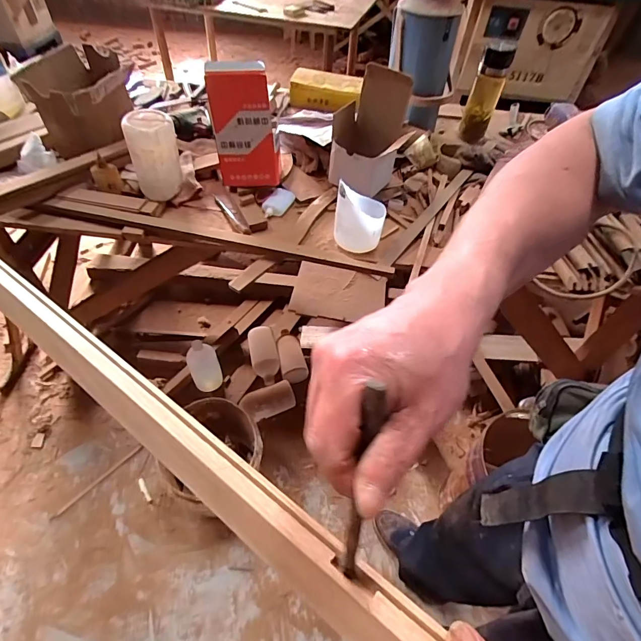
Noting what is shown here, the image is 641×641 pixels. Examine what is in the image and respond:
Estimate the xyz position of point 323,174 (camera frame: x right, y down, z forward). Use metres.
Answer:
(0.008, -0.354, 0.953)

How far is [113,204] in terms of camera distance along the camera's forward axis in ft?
2.539

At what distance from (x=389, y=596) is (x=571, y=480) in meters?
0.163

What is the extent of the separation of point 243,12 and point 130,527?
1809 mm

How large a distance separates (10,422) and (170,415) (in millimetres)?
1201

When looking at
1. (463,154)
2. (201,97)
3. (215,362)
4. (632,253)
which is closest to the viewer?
(632,253)

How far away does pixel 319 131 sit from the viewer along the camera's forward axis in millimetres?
909

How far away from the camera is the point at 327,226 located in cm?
83.7

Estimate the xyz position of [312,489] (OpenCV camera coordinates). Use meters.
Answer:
(-0.025, 0.505, 1.174)

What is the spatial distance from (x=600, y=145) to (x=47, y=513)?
137.8 cm

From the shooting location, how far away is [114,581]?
985 millimetres

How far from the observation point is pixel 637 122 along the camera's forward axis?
261 mm

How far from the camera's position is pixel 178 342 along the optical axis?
55.68 inches

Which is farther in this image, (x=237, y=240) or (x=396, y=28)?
(x=396, y=28)

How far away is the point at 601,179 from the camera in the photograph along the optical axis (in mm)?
283

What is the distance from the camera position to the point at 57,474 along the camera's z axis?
1.122m

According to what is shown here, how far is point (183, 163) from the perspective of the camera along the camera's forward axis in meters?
0.882

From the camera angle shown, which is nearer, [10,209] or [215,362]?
[10,209]

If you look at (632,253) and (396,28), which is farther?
(396,28)

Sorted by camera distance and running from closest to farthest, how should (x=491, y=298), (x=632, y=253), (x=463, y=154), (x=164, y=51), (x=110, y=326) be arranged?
1. (x=491, y=298)
2. (x=632, y=253)
3. (x=463, y=154)
4. (x=110, y=326)
5. (x=164, y=51)

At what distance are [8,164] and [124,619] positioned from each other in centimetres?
107.0

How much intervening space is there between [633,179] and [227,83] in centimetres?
66.7

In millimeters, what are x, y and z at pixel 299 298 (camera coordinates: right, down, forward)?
(-75, -78, 1372)
